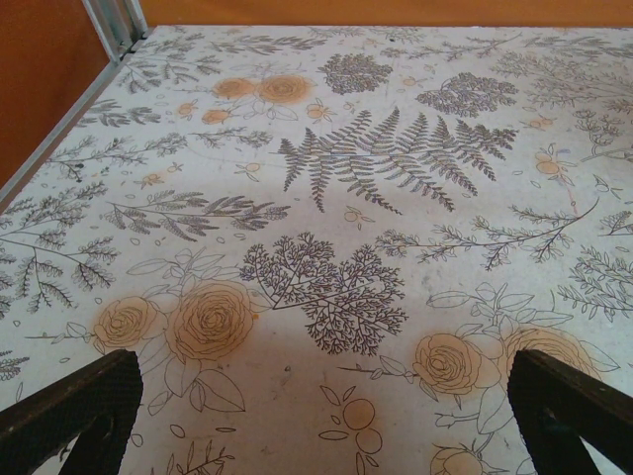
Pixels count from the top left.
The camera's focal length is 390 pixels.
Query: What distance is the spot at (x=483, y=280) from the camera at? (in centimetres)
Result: 18.5 cm
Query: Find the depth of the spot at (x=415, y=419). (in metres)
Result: 0.148 m
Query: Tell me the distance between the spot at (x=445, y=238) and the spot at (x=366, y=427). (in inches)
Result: 4.0 in
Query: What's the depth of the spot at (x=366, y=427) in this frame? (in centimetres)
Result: 14.7 cm
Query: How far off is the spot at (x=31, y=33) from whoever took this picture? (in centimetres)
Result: 32.5 cm
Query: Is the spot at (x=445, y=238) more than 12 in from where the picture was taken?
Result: no
